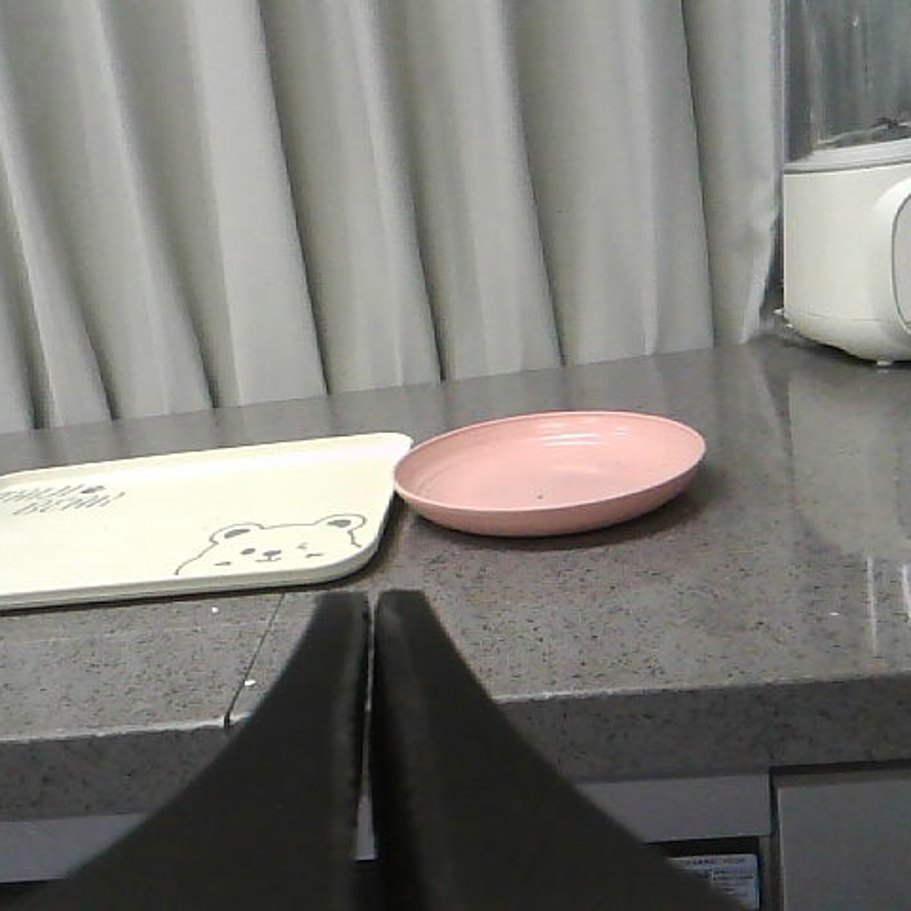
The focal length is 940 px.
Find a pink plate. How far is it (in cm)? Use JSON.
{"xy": [557, 473], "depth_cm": 62.5}
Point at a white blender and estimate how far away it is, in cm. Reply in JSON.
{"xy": [881, 175], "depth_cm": 73.4}
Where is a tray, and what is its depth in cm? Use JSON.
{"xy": [274, 513], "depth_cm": 64.1}
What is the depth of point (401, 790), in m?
0.081
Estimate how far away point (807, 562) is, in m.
0.465
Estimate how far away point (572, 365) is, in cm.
99.3
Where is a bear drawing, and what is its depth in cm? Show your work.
Pixel: (249, 545)
Edges: (202, 550), (353, 537)
Apparent size = √((353 − 202)² + (550 − 537)²) = 152 px
Actual size ≈ 9.9 cm
Depth = focal length × actual size / apparent size = 940 × 9.9 / 152 = 61.2 cm
